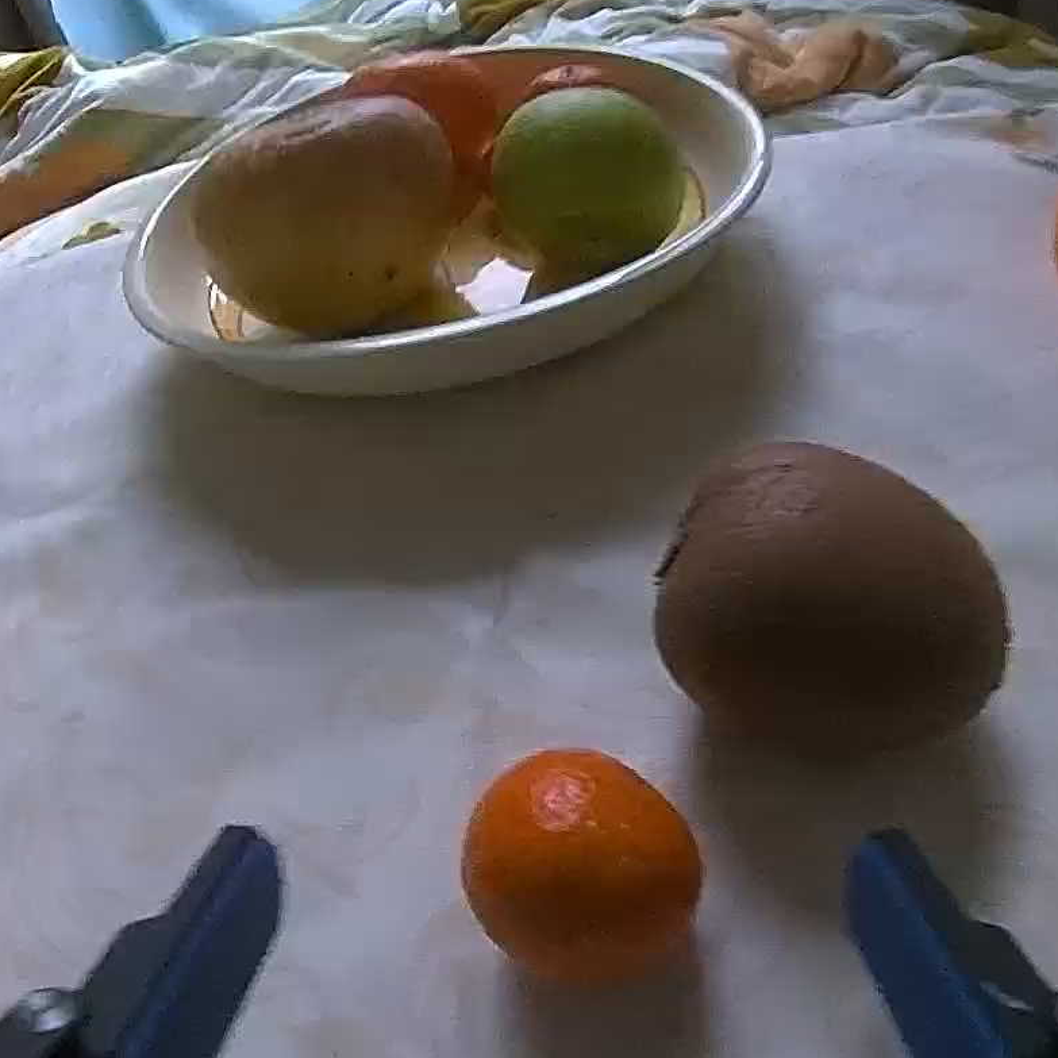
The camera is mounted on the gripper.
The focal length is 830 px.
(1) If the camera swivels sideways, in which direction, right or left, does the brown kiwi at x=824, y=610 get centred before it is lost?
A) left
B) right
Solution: B) right
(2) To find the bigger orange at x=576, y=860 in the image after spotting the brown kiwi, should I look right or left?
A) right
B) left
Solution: B) left
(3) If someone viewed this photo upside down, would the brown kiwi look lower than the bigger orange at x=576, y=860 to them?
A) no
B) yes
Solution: B) yes
